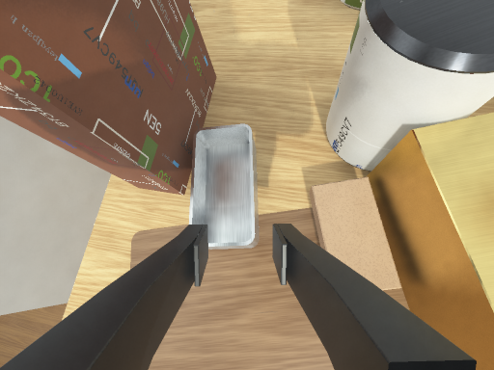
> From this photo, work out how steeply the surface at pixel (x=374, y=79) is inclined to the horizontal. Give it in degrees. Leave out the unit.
90
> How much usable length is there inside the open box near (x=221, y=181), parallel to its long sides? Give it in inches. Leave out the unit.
3.3
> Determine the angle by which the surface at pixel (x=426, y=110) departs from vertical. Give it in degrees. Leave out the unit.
0
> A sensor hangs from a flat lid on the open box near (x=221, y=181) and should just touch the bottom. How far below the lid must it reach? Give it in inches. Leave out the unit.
1.1
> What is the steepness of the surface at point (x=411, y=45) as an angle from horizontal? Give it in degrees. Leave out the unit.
45
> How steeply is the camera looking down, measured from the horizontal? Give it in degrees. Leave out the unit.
71
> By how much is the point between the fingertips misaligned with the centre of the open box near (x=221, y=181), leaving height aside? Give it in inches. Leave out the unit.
1.9
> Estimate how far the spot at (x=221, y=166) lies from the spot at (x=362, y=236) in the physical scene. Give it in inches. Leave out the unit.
4.6
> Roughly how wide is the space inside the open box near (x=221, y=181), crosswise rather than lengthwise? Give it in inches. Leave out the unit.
1.6
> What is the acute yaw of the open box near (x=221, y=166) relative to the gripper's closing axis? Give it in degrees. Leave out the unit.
90
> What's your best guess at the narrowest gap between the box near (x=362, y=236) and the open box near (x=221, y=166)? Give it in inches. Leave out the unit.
1.6
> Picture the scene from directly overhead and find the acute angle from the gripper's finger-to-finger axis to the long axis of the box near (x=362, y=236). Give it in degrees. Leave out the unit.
84
